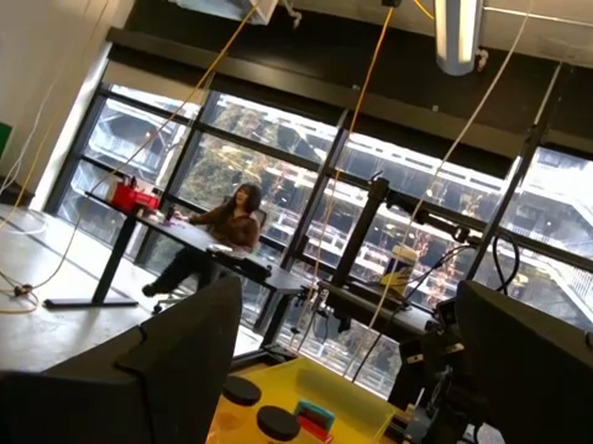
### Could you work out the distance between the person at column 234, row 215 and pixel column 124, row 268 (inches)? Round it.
60in

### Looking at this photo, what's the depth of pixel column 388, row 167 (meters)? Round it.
3.49m

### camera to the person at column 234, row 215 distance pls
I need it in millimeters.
3282mm

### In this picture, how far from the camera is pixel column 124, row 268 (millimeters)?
4045mm

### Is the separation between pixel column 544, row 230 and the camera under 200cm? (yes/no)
no

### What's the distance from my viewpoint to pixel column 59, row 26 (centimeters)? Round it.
452cm

